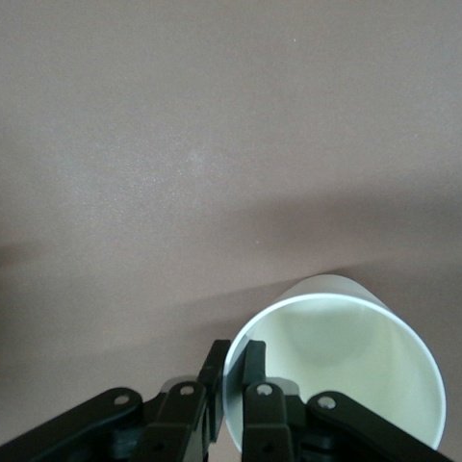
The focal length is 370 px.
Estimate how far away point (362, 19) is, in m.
0.196
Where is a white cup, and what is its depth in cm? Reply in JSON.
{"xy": [330, 336], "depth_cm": 21.0}
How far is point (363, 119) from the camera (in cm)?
20.1
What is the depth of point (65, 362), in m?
0.221
